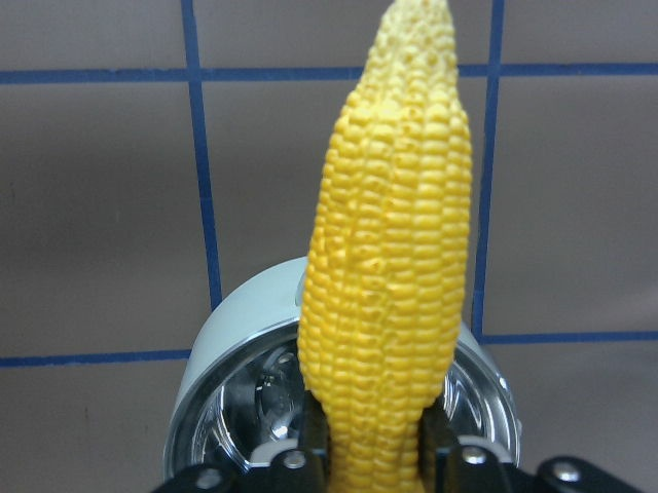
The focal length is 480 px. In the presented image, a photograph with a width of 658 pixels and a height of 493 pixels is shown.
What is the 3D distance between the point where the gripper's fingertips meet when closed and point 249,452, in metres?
0.275

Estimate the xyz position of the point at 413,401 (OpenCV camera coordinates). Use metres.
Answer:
(0.022, 0.043, 0.132)

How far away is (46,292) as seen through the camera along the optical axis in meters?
0.405

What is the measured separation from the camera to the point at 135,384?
0.435m

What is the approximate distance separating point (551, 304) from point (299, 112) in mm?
289

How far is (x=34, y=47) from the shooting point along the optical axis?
35.5 centimetres

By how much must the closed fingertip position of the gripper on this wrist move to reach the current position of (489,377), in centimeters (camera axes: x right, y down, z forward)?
(9.4, 3.1, 16.1)

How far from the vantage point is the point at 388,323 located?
0.407 feet

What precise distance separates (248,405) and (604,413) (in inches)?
14.10

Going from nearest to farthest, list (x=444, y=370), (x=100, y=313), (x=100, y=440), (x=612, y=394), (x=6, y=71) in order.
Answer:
(x=444, y=370)
(x=6, y=71)
(x=100, y=313)
(x=100, y=440)
(x=612, y=394)

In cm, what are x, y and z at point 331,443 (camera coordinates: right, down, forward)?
(-0.1, 5.7, 13.7)

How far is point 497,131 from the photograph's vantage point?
398 millimetres

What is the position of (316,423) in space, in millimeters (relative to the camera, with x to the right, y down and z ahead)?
(-5, 50, 134)

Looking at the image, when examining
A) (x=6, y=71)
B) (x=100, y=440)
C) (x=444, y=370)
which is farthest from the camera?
(x=100, y=440)

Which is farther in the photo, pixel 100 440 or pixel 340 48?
pixel 100 440

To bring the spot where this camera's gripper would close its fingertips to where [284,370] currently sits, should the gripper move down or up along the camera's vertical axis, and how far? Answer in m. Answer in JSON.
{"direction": "down", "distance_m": 0.044}

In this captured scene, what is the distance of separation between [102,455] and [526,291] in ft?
1.408

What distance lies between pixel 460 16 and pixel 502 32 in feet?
0.121

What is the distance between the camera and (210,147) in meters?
0.384

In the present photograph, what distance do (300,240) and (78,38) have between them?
0.229 meters

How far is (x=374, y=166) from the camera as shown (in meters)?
0.116

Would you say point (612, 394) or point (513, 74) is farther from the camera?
point (612, 394)

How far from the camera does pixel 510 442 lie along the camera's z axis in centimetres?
33.1

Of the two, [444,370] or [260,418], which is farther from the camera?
[260,418]

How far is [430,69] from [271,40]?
284 millimetres

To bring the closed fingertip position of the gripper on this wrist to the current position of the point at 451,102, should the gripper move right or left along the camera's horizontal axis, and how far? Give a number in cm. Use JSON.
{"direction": "right", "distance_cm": 1.8}

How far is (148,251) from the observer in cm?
40.3
